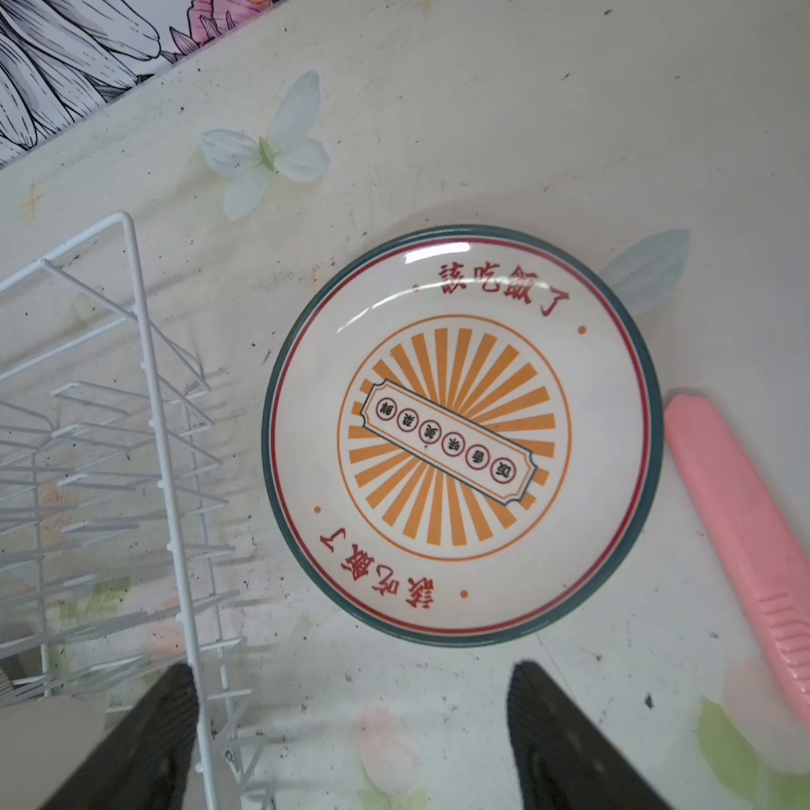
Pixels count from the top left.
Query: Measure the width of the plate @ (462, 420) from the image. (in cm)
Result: Something like 19.7cm.
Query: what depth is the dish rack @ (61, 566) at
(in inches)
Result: I'd say 14.0in.
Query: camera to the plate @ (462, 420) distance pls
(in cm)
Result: That's 24.3cm.
